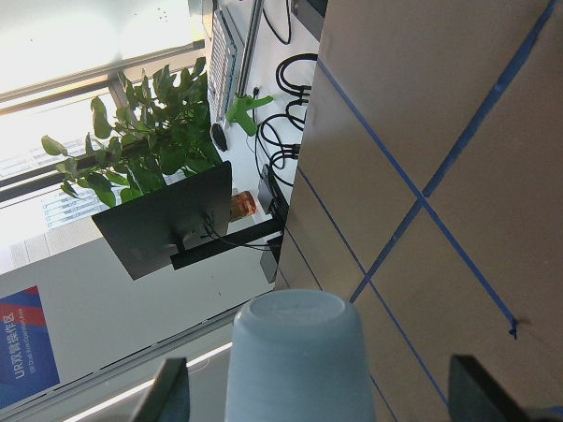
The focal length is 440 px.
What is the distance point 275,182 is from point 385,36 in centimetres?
74.5

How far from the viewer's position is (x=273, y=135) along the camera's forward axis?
105.4 cm

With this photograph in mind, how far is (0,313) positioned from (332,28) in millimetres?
2573

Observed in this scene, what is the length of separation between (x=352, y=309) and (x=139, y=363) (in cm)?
122.4

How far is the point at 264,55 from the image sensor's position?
0.929 meters

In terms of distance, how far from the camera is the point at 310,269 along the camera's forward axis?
946 mm

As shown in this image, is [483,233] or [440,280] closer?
[483,233]

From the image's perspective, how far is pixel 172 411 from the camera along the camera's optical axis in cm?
12.5

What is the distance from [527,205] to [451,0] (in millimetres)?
178

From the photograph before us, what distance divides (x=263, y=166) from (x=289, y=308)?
104.1cm

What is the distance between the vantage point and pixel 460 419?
136 mm

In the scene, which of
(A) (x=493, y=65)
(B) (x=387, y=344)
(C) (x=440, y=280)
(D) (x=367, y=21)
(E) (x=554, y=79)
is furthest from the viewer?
(B) (x=387, y=344)

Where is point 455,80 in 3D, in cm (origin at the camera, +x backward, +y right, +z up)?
(-37.6, 15.1, 11.4)

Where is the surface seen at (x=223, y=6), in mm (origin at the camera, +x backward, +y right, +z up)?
(-1043, -140, 492)

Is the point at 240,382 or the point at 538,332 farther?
the point at 538,332

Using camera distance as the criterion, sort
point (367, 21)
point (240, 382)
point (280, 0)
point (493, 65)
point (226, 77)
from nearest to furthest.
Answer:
point (240, 382), point (493, 65), point (367, 21), point (280, 0), point (226, 77)

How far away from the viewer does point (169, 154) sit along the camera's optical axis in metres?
2.977

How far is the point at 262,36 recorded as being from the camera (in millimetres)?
898

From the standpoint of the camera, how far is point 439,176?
44.2cm

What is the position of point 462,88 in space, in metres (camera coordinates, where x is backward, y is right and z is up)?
(-0.373, 0.155, 0.105)

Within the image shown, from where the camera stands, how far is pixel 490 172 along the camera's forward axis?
0.379 m

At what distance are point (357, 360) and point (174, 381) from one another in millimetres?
81

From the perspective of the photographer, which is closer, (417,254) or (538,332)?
(538,332)
